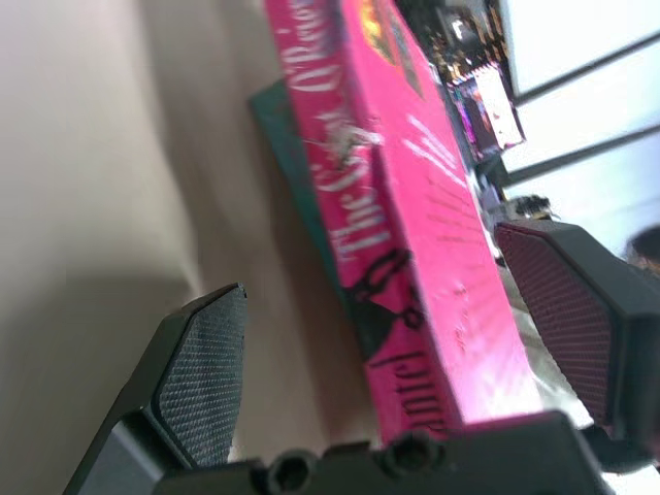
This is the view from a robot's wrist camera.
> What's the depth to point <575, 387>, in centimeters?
Around 7.4 centimeters
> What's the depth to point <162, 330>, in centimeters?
Around 8.0 centimeters
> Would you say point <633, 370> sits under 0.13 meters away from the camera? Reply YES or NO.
YES
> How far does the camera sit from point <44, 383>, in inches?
Around 3.0 inches
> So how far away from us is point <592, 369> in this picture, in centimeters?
Around 6.9 centimeters
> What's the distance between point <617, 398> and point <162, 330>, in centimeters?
Around 8.1 centimeters
